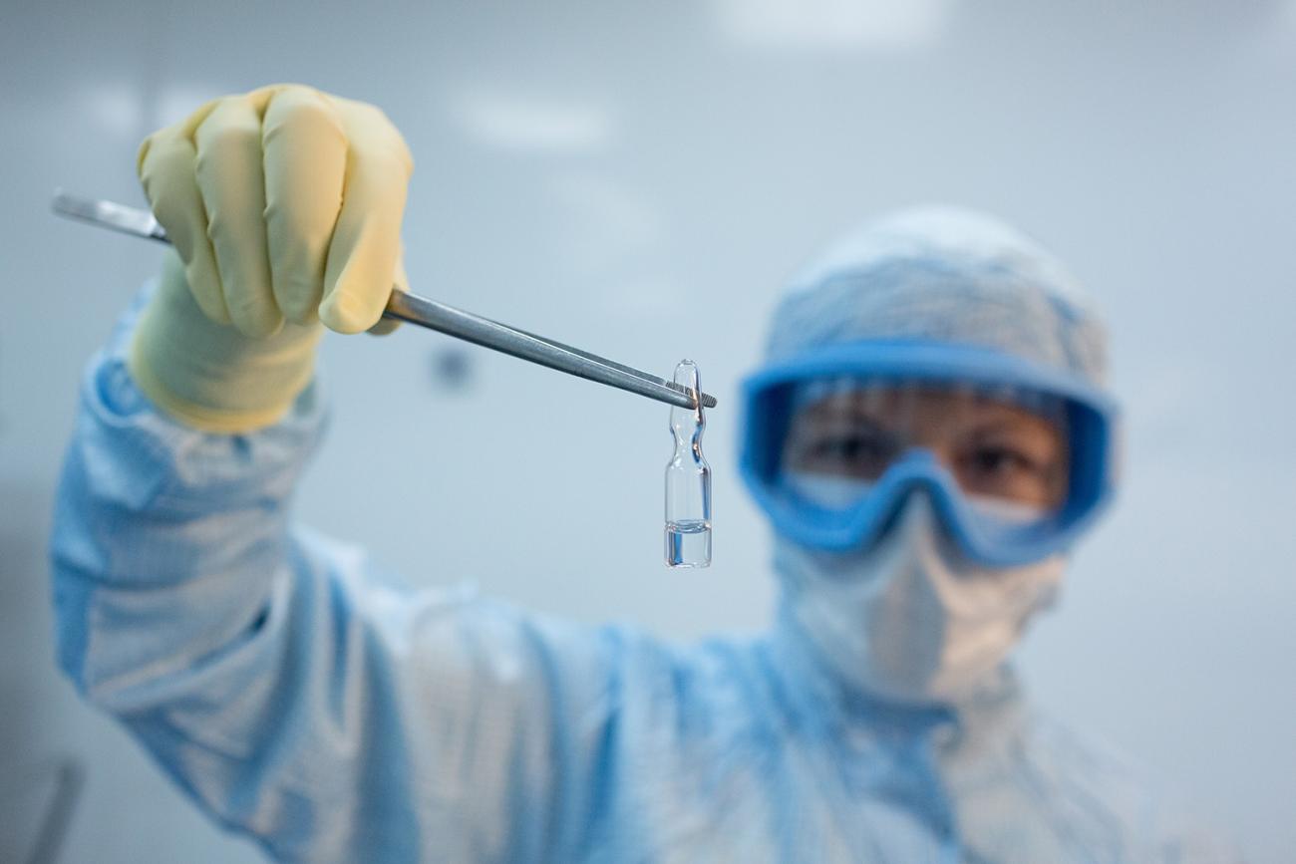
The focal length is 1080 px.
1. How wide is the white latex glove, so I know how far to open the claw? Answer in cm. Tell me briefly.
8.6 cm or so.
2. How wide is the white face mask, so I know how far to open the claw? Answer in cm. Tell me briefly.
12.6 cm or so.
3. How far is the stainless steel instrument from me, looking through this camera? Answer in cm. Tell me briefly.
Depth: 31.3 cm.
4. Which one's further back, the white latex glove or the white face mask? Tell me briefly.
The white face mask is the farther one.
